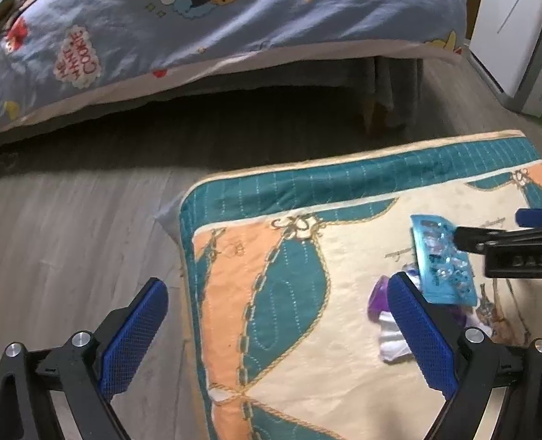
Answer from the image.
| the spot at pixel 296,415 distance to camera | 18cm. |
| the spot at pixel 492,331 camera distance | 19cm. |
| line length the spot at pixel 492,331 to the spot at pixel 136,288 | 56cm. |
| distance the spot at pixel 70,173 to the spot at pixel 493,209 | 97cm. |
